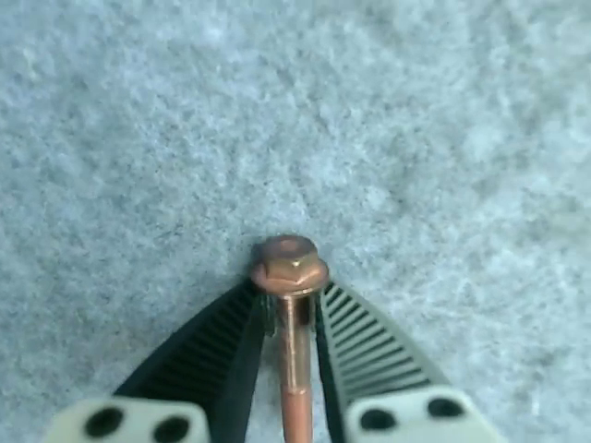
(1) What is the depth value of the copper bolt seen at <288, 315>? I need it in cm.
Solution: 11.2 centimetres
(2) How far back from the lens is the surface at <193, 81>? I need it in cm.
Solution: 10.0 centimetres
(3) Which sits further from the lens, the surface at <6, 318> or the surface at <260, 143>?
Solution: the surface at <6, 318>
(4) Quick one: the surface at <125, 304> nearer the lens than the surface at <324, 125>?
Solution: nope
